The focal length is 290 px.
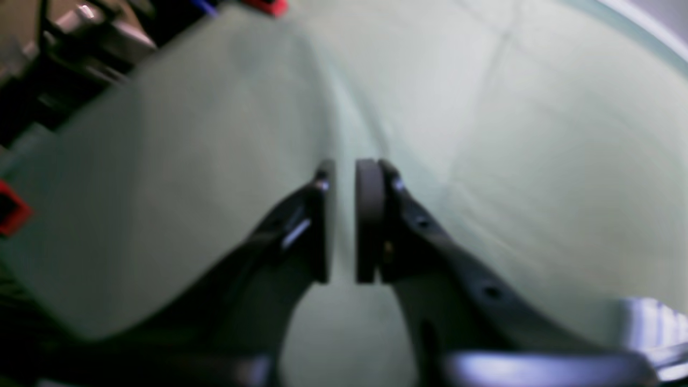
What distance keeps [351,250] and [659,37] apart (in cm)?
58.4

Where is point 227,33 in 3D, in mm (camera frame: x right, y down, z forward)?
(-147, -197, 351)

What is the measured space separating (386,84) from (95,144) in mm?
297

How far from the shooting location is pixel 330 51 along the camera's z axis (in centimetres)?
35.1

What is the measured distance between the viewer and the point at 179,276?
220 mm

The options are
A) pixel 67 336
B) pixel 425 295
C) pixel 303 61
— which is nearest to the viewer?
pixel 425 295

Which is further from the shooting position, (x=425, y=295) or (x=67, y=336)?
(x=67, y=336)

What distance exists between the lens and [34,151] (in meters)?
0.259

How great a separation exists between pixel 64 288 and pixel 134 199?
79 mm

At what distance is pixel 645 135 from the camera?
337mm

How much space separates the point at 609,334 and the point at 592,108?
25.8 centimetres

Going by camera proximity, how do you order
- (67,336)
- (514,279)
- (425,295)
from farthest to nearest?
(514,279) → (67,336) → (425,295)

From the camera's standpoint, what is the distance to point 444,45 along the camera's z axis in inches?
14.81

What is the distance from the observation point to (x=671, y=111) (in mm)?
360

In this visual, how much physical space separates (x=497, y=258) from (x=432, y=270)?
21.6 centimetres

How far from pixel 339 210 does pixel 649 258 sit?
0.975ft

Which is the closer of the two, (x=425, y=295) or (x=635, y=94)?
(x=425, y=295)

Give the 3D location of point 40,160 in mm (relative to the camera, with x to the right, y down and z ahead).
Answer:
(-275, -32, 255)

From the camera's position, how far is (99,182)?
9.86 inches

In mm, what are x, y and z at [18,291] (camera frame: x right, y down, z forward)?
(-239, 69, 205)

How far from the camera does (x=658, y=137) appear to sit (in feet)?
1.109

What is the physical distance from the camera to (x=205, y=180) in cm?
26.0

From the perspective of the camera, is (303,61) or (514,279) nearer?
(514,279)
